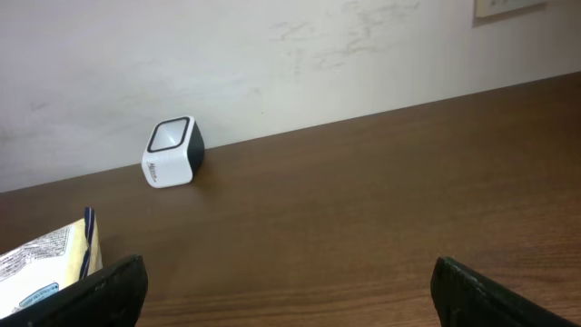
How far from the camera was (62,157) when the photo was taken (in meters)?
0.671

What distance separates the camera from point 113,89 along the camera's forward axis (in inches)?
23.31

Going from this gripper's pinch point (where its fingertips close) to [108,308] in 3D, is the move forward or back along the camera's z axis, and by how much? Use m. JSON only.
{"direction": "back", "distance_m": 0.018}

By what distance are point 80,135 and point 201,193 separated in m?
0.365

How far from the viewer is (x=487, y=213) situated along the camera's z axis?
1.026ft

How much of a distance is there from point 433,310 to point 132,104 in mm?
623

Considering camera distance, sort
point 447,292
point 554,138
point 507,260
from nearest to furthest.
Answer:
point 447,292, point 507,260, point 554,138

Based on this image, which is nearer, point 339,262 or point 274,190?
point 339,262

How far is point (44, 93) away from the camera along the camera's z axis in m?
0.598

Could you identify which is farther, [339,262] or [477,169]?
[477,169]

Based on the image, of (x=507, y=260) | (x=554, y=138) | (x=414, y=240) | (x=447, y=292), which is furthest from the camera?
(x=554, y=138)

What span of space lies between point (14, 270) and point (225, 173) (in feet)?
0.980

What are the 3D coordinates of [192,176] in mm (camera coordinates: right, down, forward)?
(-172, 26, 528)

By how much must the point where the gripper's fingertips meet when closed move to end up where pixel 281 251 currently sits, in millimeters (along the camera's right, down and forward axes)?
(-7, 66, 241)

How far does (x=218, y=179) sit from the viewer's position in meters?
0.518

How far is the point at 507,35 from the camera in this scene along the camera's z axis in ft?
1.740

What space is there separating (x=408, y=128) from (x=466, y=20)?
0.220 metres

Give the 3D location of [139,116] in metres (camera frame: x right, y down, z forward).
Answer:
(-0.314, -0.096, 0.620)

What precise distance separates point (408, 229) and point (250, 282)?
0.179 metres

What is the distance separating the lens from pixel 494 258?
0.873 feet

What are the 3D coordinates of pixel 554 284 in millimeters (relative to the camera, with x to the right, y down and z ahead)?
(214, 98, 235)

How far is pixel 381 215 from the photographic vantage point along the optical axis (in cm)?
34.8

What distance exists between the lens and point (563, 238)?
268 millimetres

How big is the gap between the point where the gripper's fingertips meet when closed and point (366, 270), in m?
0.220

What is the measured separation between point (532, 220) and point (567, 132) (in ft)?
0.670

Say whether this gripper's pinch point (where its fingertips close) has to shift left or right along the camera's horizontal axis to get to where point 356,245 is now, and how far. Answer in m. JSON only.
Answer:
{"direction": "right", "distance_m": 0.074}

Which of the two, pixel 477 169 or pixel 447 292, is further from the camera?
pixel 477 169
